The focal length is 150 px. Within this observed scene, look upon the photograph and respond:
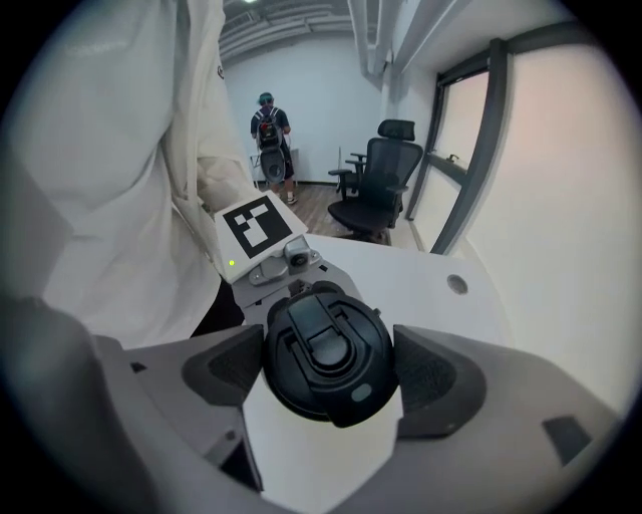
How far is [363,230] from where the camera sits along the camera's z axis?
107.9cm

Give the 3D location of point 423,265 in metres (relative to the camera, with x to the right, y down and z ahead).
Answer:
(0.270, 0.035, 0.357)

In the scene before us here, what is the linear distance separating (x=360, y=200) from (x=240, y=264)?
4.708 feet

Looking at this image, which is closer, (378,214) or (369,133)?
(378,214)

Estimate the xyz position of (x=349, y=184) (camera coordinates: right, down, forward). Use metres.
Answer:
(0.313, -0.763, 1.602)

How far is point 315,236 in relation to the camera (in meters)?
0.447

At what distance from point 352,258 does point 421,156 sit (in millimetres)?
1140

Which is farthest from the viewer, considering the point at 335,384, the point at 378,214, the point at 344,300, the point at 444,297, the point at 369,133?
the point at 369,133

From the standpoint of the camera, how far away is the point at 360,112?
5.878 ft

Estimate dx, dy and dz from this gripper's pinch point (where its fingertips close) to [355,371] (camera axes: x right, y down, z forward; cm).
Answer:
(2.4, 0.8, -4.2)

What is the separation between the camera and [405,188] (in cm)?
88.4

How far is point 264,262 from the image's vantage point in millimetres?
132

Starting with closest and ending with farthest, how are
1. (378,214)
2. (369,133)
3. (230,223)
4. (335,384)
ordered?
(335,384)
(230,223)
(378,214)
(369,133)

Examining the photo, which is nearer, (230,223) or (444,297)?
(230,223)

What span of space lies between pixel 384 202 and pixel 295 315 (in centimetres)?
136.6

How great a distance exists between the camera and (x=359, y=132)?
1.993 meters

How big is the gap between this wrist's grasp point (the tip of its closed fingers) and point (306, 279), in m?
0.044

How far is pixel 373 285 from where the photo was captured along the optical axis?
0.321 metres

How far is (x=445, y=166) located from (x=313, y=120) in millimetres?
2166

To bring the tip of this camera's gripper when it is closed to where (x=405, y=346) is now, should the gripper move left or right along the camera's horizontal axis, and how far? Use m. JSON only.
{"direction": "right", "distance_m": 0.050}

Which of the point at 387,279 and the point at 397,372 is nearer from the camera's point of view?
the point at 397,372

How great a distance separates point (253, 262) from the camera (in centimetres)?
11.8

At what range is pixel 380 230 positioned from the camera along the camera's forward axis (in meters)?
1.072

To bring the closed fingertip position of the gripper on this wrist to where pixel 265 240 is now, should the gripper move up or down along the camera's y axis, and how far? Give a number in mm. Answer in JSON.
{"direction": "up", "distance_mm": 63}

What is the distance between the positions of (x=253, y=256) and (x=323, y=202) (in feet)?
7.627

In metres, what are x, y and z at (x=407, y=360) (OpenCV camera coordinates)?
(0.043, 0.055, 0.060)

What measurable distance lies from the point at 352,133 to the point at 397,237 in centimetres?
184.0
